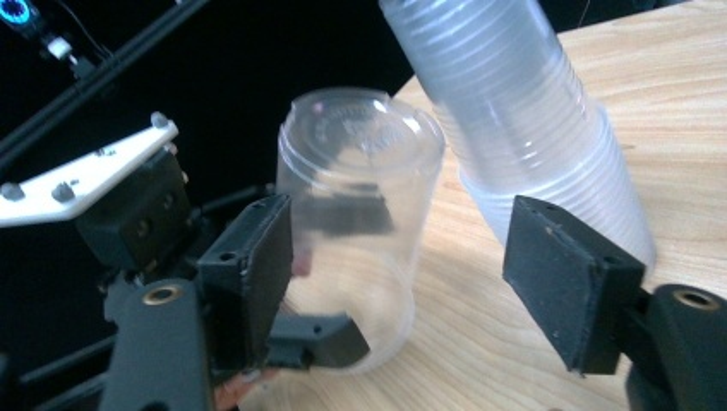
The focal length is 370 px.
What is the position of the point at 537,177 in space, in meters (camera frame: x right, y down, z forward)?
(0.072, -0.012, 0.152)

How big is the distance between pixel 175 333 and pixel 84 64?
121.5 centimetres

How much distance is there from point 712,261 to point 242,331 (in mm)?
222

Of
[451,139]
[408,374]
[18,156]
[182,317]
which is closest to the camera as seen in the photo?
[182,317]

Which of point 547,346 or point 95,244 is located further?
point 547,346

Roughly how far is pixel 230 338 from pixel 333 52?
130.0 centimetres

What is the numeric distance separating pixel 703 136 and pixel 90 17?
1.277m

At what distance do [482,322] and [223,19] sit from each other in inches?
44.07

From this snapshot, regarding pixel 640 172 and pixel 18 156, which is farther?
pixel 18 156

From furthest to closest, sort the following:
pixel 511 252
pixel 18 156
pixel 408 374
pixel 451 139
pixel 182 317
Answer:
pixel 18 156, pixel 408 374, pixel 451 139, pixel 511 252, pixel 182 317

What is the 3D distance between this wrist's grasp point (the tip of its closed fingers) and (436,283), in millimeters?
181

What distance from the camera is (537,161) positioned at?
14.9 centimetres

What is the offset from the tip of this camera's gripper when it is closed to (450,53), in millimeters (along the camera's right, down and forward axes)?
(23, -64, 24)

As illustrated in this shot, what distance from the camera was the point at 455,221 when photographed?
1.035ft

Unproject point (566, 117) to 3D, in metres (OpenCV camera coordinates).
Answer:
(0.081, -0.035, 0.146)

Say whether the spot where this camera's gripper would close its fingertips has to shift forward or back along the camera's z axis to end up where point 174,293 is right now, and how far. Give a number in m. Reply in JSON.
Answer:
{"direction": "back", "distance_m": 0.042}

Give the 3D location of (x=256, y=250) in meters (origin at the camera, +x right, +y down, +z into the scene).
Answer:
(-0.022, 0.009, 0.077)

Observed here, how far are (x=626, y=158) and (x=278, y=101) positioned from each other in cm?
109.8

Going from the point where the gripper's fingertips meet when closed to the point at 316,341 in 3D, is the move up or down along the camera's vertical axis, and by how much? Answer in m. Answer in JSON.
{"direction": "down", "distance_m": 0.035}

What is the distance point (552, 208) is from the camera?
9.2 centimetres

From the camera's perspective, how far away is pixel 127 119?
3.307 feet

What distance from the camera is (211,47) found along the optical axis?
1057mm

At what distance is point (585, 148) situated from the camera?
0.493ft

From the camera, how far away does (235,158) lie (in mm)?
1186

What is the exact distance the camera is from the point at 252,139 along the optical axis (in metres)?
1.196

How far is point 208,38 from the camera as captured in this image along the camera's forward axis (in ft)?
3.428
